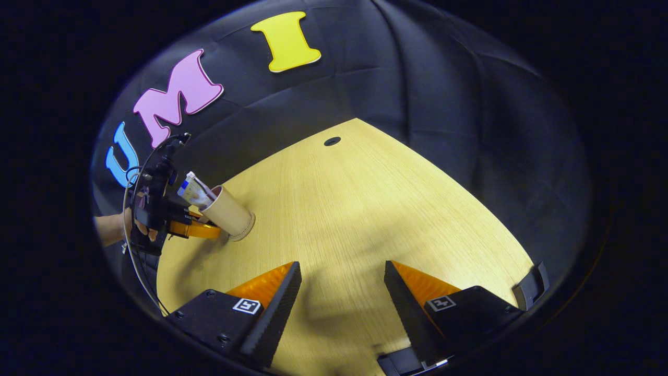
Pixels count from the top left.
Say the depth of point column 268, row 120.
48.1cm
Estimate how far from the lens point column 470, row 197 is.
19.6cm
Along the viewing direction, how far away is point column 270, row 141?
54.0cm
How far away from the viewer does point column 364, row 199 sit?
27.7cm
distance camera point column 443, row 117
41.8cm
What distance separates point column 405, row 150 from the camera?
33.6cm
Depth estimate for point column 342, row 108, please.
53.0cm
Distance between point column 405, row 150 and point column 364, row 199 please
16.8cm
